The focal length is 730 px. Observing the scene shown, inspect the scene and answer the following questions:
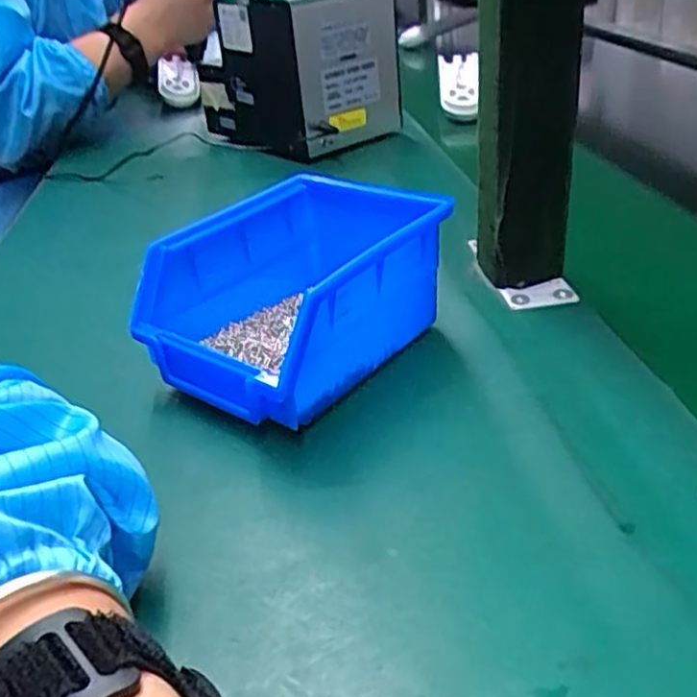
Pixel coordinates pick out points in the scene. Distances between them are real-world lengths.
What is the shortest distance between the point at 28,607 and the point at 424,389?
21.3 centimetres

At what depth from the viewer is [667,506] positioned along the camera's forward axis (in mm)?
287

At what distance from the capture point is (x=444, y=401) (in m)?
0.358

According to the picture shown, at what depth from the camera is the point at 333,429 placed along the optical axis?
34.9 centimetres

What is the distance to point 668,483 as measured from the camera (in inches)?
11.71

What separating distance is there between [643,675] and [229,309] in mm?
264

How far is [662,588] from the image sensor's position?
25.4cm

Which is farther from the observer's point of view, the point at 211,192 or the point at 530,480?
the point at 211,192

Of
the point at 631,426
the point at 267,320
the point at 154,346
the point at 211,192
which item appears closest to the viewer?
the point at 631,426

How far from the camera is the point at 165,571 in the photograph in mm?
277

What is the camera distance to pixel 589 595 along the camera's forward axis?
0.255 metres

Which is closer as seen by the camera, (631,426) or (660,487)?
(660,487)

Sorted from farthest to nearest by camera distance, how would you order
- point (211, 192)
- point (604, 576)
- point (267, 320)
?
1. point (211, 192)
2. point (267, 320)
3. point (604, 576)

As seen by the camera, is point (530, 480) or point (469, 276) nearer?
point (530, 480)

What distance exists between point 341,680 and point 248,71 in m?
0.586

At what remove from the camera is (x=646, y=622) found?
0.796 feet

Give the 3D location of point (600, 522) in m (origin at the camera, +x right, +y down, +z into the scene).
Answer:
(0.096, 0.066, 0.282)

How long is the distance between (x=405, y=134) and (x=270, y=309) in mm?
378

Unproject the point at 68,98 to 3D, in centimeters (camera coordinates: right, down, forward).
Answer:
(-29.0, -25.9, 75.6)

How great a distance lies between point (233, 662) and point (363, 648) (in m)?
0.043

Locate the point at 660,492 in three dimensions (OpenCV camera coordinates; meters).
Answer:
(0.124, 0.058, 0.294)

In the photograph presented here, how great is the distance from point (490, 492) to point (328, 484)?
0.068m

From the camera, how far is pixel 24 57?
0.731 m
